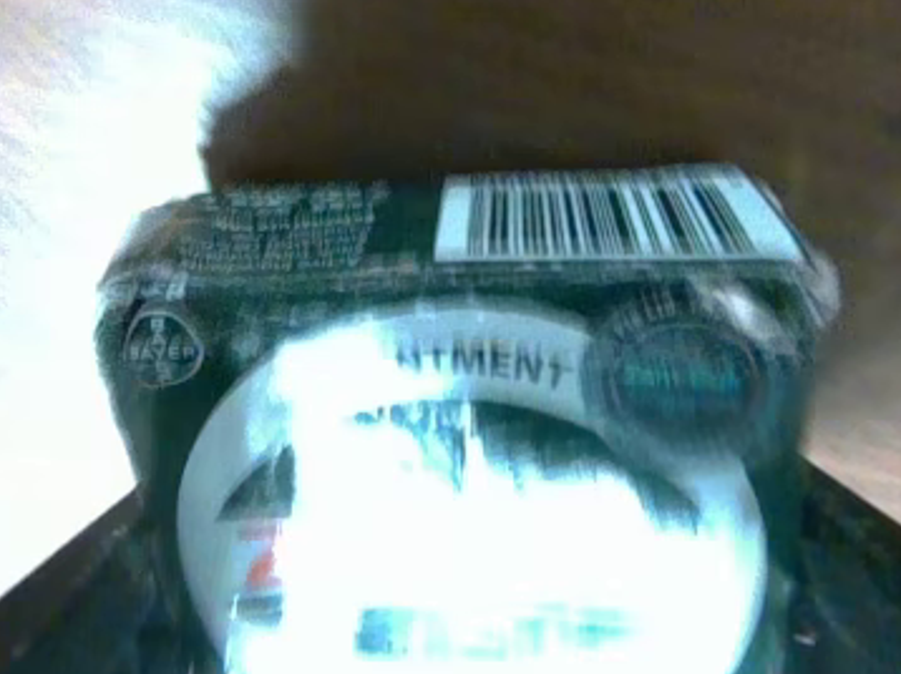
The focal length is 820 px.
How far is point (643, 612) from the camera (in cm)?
7.5
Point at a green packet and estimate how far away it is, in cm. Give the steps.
Position in the image: (461, 378)
Edges: (122, 423), (804, 423)
Size in the image = 804 − 122 = 682 px
True size ≈ 6.1 cm
Depth = focal length × true size / size in the image = 820 × 6.1 / 682 = 7.3 cm
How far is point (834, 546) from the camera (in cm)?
7.0
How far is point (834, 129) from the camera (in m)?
0.085
